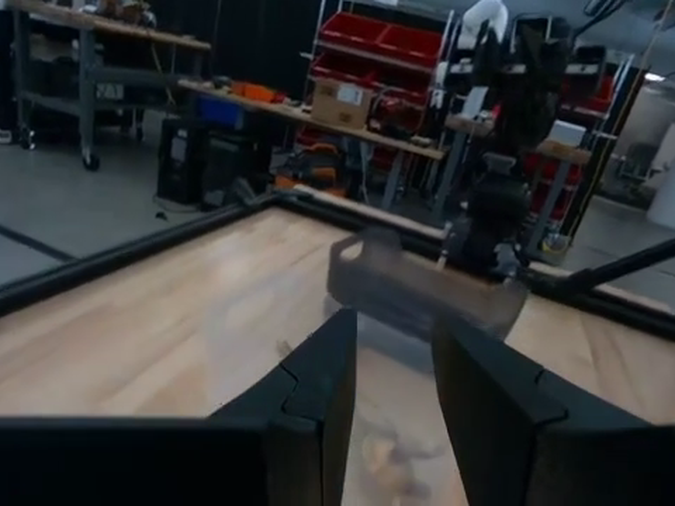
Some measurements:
1. Report the depth value at the spot at pixel [276, 87].
Approximately 15.3 feet.
2. For this image, determine the depth of the spot at pixel [7, 83].
Approximately 11.1 feet.
3. Give me the depth of the spot at pixel [357, 30].
Approximately 13.9 feet.
4. What's the depth to the spot at pixel [28, 249]?
Approximately 7.1 feet.
5. between the spot at pixel [333, 260] and the spot at pixel [234, 374] which is further from camera
The spot at pixel [333, 260].
6. Tell me the distance between the camera and the spot at pixel [504, 104].
Approximately 1.9 feet.
7. Using depth, how far is the spot at pixel [234, 374] from the spot at pixel [504, 104]?
Approximately 1.5 feet.
